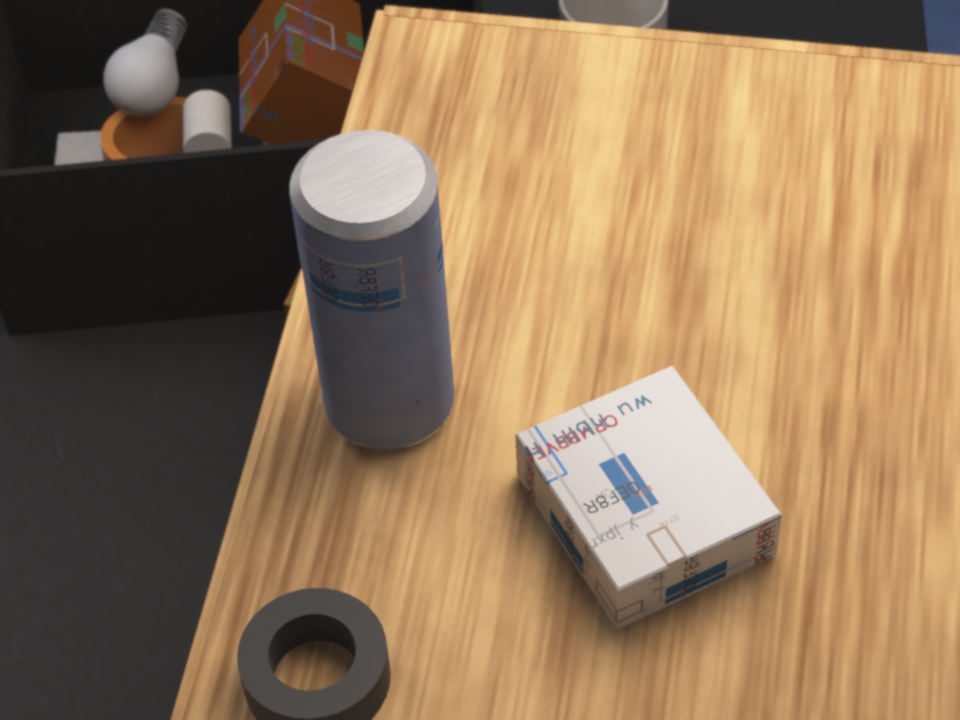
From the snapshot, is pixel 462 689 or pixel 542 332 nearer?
pixel 462 689

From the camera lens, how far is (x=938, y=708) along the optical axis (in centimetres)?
77.9

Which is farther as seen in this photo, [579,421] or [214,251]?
[214,251]

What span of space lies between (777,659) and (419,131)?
1.010 ft

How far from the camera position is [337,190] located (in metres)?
0.766

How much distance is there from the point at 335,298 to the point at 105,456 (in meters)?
0.787

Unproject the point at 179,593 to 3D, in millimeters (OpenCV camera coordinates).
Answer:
(-204, 158, 1465)

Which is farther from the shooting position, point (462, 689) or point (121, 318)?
point (121, 318)

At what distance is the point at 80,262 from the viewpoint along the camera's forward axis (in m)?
1.555

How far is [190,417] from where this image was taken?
61.32 inches

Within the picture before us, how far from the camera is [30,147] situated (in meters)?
1.729

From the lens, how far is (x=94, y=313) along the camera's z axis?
1.600 m

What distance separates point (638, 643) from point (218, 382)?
82.0 cm

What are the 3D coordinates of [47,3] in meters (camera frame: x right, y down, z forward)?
(-0.340, -0.280, 1.694)

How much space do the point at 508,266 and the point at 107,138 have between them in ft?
2.447

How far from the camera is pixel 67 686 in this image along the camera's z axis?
1423mm

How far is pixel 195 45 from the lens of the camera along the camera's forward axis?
68.63 inches
